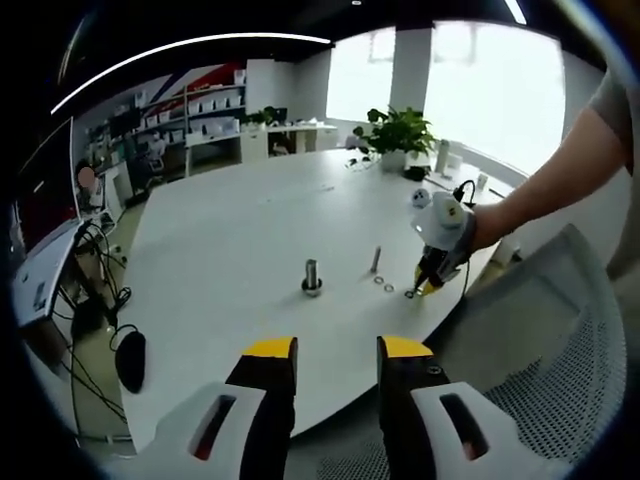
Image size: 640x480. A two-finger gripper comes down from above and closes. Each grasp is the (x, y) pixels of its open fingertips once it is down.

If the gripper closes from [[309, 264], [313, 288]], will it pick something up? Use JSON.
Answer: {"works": true}

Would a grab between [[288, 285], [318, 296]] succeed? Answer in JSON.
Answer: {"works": false, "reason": "misses"}

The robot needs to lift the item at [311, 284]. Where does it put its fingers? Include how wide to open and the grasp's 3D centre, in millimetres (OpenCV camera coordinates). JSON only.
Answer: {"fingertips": [[298, 277], [325, 276]], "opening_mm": 44, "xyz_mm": [-38, 55, 349]}

